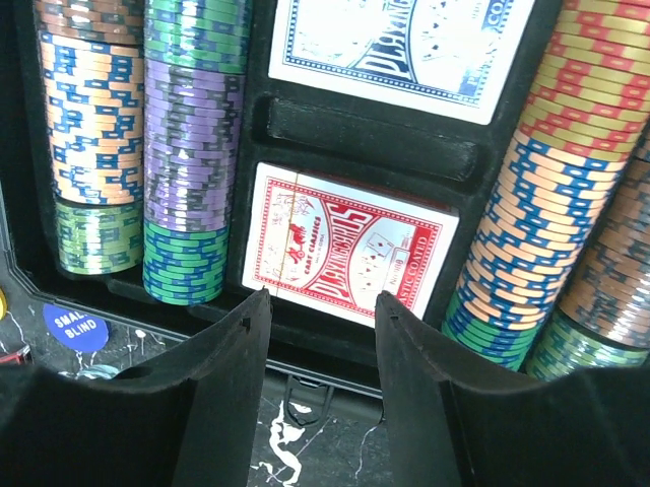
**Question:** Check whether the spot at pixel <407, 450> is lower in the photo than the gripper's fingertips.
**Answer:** yes

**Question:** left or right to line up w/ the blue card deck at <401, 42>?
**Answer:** right

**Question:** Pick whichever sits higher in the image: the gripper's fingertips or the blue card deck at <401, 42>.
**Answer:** the blue card deck at <401, 42>

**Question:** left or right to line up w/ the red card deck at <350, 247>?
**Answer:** right

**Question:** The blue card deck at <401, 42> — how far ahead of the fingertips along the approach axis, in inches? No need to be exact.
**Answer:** 3 inches

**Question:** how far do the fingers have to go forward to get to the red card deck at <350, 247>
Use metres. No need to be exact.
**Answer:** 0.04 metres

